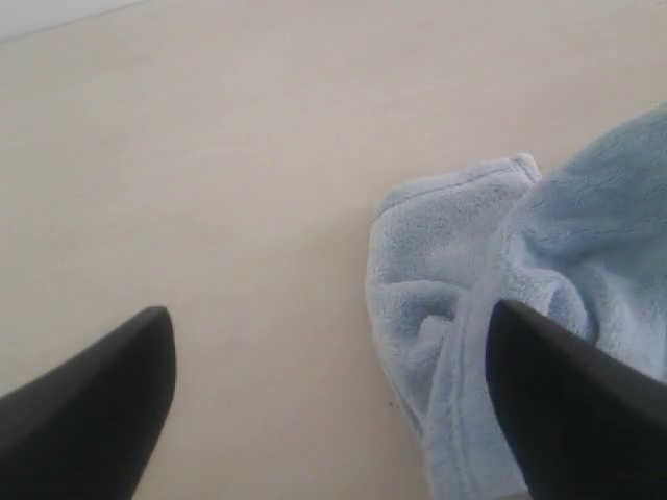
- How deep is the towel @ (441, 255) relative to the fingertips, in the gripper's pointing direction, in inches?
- Around 8.2 in forward.
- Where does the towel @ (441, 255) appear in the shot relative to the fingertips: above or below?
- In the shot, the towel @ (441, 255) is above the fingertips.
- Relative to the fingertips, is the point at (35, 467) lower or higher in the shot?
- The point at (35, 467) is lower in the shot.
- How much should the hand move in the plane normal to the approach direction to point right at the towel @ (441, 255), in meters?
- The gripper should go 0.070 m right and 0.064 m down.
